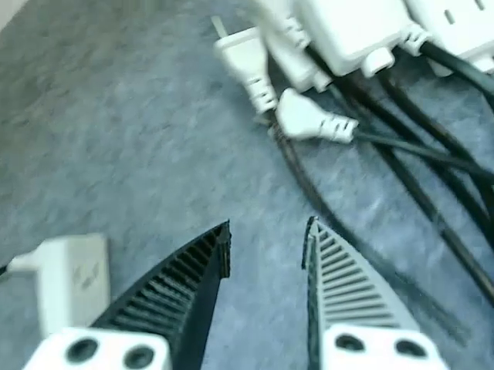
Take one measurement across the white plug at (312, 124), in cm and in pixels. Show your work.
Real size ≈ 4.0 cm
Opposite edges: (277, 107), (349, 142)
Apparent size = √((349 − 277)² + (142 − 107)²) = 80 px
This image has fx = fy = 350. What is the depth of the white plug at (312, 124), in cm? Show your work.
Depth = focal length × real size / apparent size = 350 × 4.0 / 80 = 17.5 cm
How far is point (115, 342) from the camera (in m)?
0.07
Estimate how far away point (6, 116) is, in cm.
25.5
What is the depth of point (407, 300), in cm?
16.1
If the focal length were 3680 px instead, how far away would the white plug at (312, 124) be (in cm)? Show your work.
Depth = focal length × real size / apparent size = 3680 × 4.0 / 80 = 184.0 cm
